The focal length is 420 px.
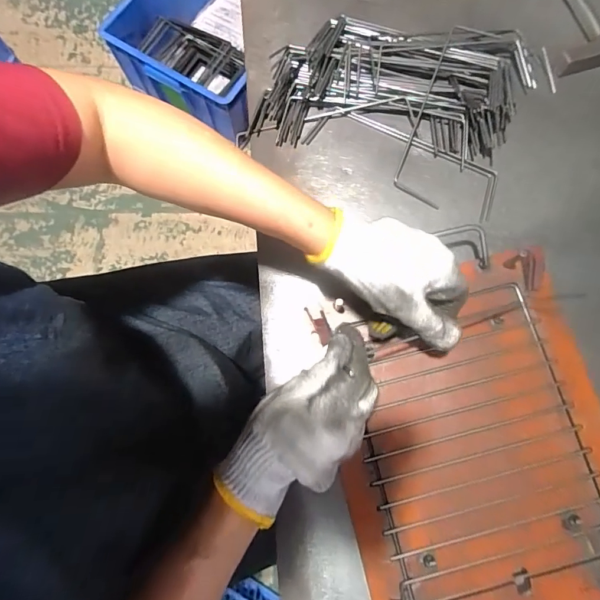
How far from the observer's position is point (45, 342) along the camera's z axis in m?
0.26

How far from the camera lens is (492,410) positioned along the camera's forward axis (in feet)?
1.26

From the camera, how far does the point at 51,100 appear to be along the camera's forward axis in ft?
0.85

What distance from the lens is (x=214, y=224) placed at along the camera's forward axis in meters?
1.18

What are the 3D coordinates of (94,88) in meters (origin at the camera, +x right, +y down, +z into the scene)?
(-0.142, -0.147, 0.286)

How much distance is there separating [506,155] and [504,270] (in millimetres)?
139

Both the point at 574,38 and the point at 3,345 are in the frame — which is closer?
the point at 3,345

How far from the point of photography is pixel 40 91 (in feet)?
0.84

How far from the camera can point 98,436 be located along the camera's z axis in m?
0.28

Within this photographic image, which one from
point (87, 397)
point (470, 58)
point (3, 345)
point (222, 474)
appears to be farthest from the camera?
point (470, 58)

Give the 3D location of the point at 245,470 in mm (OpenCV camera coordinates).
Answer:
(-39, 123, 310)

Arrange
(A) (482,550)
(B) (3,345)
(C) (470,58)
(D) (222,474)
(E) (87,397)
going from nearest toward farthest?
(B) (3,345), (E) (87,397), (D) (222,474), (A) (482,550), (C) (470,58)

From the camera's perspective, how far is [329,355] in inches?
12.47

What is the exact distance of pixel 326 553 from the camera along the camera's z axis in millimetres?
380

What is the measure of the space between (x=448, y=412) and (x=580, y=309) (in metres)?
0.16

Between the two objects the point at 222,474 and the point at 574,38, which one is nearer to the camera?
the point at 222,474

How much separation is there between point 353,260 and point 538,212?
254 mm

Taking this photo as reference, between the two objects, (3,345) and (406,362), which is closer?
(3,345)

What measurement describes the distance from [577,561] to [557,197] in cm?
34.1

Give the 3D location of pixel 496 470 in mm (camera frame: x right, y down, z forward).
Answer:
(175, 150, 372)

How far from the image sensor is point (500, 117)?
1.430ft

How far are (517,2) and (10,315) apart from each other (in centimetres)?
61.0

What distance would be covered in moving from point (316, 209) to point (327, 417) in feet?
0.48
